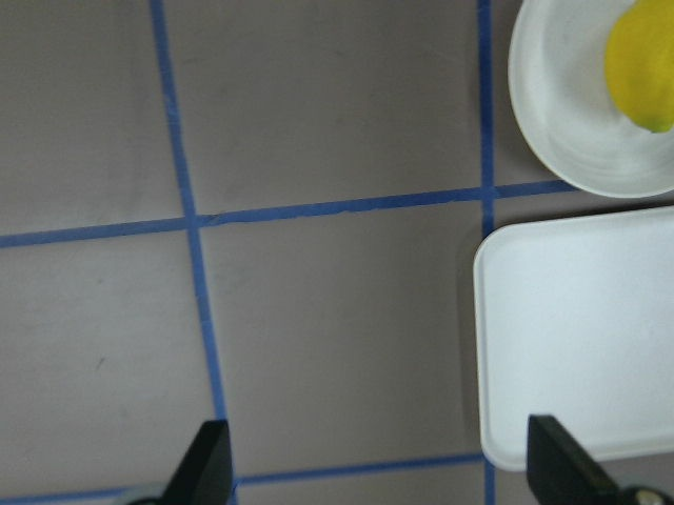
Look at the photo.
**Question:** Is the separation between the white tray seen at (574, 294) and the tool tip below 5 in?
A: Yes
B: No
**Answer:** B

